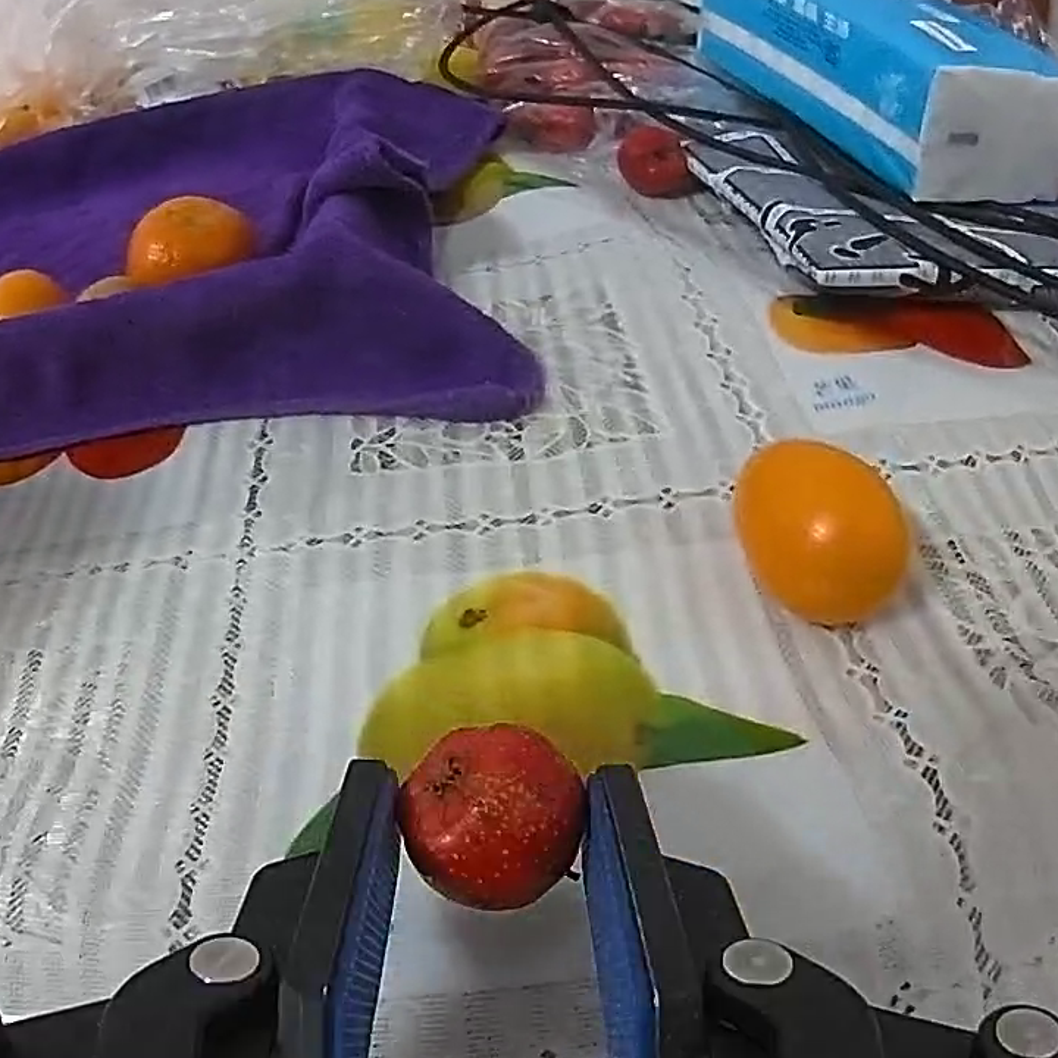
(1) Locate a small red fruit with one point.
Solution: (491, 816)
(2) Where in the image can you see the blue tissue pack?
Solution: (870, 60)
